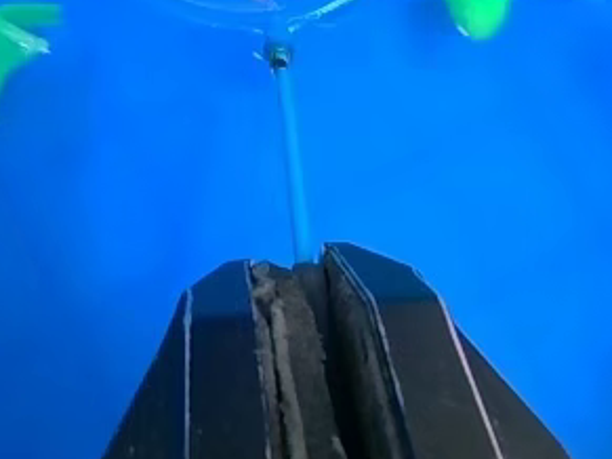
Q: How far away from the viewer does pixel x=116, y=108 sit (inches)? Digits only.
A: 6.1
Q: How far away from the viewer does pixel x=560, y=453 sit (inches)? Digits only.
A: 2.5
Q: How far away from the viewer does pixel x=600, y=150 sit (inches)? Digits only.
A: 6.8
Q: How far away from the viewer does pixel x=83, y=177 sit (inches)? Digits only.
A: 6.0
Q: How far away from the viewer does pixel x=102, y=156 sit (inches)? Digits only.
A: 6.0
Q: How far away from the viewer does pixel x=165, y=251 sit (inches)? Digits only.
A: 5.9
